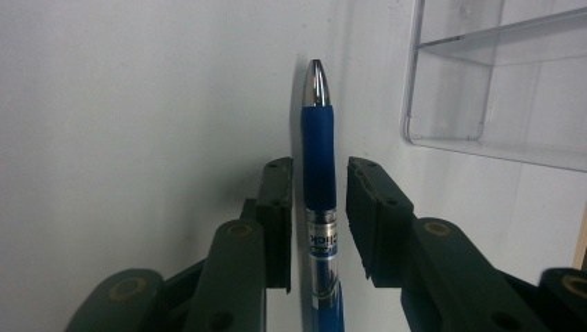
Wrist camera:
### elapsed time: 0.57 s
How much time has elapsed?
The elapsed time is 0.57 s.

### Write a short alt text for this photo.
A robot gripper positioned around a pen on a light-coloured surface.

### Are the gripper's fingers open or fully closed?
The gripper's fingers are open, with a gap between them.

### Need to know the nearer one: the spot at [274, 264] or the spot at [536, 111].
The spot at [274, 264]

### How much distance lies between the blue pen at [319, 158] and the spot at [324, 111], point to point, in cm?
1.4 centimetres

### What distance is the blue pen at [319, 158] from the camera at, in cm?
9.0 centimetres

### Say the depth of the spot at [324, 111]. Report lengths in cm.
8.9 centimetres

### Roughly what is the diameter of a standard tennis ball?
About 6.7 cm

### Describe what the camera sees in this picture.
A blue and silver pen lies on a pale surface between the two dark fingers of a gripper. A clear plastic container sits in the upper right corner, partly out of view.

